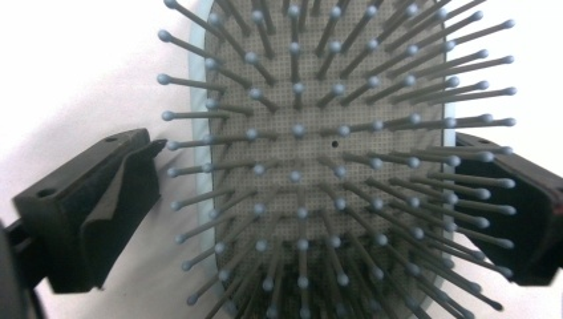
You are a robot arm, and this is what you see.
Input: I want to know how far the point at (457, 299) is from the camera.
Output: Roughly 9.1 centimetres.
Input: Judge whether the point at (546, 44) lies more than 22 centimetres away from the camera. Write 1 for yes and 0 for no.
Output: 0
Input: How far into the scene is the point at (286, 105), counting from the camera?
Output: Around 7.6 centimetres.
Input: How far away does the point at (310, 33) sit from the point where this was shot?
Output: Looks like 7.4 centimetres.
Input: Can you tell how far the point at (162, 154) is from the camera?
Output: 8.5 centimetres or so.
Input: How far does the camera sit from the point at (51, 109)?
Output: Estimated at 8.7 centimetres.
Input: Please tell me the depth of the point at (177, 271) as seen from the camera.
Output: It's 9.3 centimetres away.
